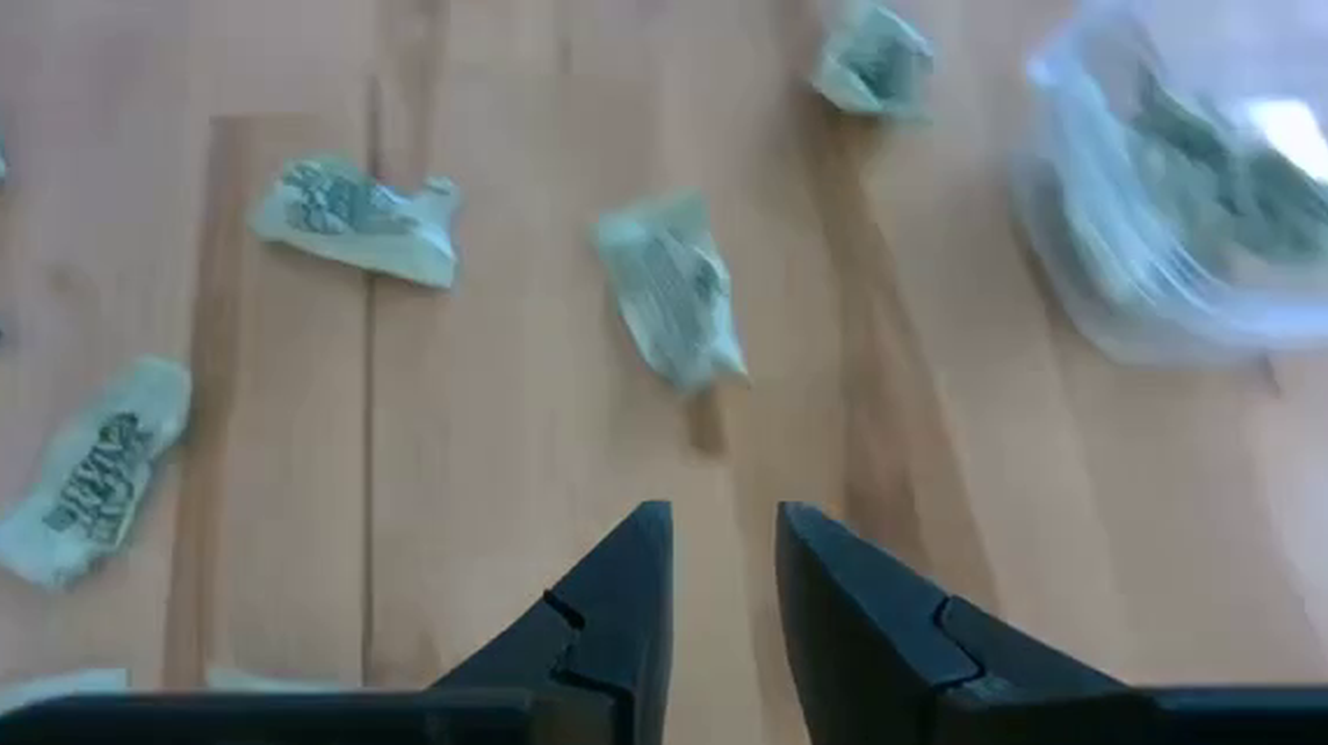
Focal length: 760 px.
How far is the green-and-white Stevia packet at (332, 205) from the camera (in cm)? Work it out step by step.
Real span ≈ 4.4 cm
Endpoints: (270, 190), (448, 235)
Apparent span = √((448 - 270)² + (235 - 190)²) = 184 px
Depth = focal length × real span / apparent span = 760 × 4.4 / 184 = 18.2 cm
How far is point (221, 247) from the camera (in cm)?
19.7
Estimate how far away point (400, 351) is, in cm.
18.9
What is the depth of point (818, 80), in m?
0.212
